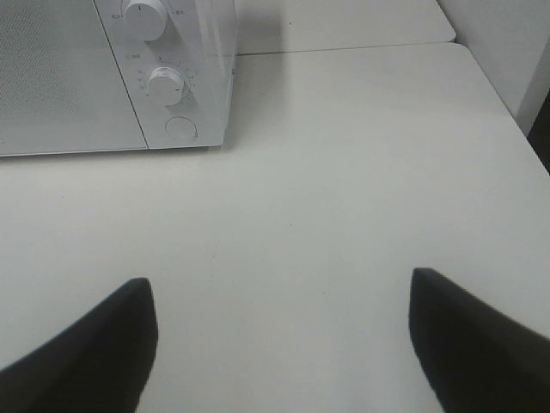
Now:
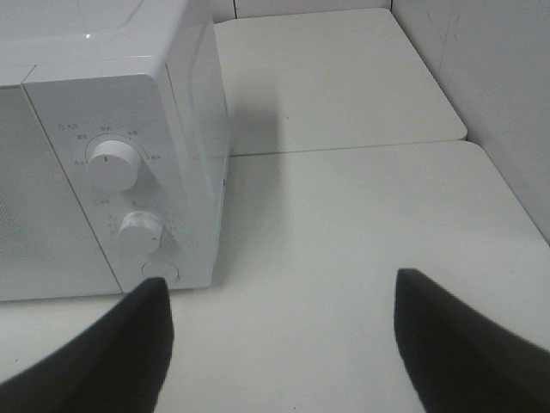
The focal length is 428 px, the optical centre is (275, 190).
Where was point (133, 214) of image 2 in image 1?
[160, 69]
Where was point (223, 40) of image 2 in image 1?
out of view
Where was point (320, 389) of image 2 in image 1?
[312, 216]
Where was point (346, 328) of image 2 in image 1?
[336, 178]
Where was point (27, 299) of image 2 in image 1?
[67, 154]
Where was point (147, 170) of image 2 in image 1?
[172, 25]
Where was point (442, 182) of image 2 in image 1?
[428, 77]
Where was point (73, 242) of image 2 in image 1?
[108, 96]
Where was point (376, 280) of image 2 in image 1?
[364, 147]
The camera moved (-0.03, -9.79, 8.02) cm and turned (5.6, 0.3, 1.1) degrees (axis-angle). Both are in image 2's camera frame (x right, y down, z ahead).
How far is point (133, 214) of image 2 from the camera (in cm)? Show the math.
In image 1: (160, 69)
Lens distortion: small
Without the rotation = (160, 69) rotated by (-5.6, -0.3, -1.1) degrees = (158, 115)
Shift in y = 115 - 214 = -99 px
Pixels from centre = 115 - 190 = -75 px
Depth = (focal length * move down - pixels from centre * move ahead) / shift = (428 * (-9.79) - (-75) * 8.02) / (-99) = (-4190.12 - (-601.5)) / (-99) = -3588.62 / (-99) = 36.2 cm
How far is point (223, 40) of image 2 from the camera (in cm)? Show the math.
In image 1: out of view, so can't triangulate
Depth: about 91.9 cm
